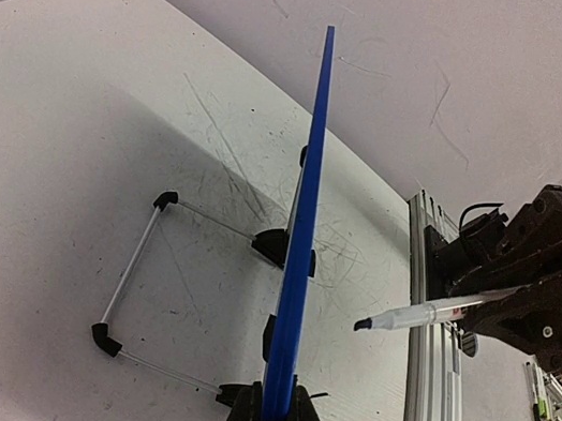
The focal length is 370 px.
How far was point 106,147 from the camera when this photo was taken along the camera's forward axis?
322 mm

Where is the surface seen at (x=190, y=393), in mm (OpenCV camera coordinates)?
(-66, 133, 237)

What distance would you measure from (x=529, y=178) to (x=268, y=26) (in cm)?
59.1

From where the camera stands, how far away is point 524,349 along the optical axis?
0.160 m

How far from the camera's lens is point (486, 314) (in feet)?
0.451

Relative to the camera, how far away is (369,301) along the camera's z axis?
434 mm

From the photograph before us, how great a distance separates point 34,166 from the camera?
10.20 inches

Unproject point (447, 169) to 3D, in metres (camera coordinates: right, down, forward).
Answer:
(0.328, -0.080, 0.666)

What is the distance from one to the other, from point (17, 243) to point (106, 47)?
306mm

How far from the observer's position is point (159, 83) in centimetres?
43.0

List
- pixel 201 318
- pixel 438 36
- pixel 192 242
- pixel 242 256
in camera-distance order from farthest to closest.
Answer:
pixel 438 36 > pixel 242 256 > pixel 192 242 > pixel 201 318

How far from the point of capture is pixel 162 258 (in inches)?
11.55

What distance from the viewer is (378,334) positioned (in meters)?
0.406

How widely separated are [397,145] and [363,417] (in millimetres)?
502

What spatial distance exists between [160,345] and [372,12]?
1.910 feet

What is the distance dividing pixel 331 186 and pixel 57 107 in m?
0.385

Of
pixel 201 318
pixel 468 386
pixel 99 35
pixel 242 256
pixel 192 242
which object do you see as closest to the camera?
pixel 201 318

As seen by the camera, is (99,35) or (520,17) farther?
(520,17)

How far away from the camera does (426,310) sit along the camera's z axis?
136 mm

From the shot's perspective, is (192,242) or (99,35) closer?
(192,242)

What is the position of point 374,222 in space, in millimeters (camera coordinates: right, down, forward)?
(147, 18, 562)

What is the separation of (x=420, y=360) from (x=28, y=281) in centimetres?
43.3

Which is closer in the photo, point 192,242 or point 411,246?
point 192,242
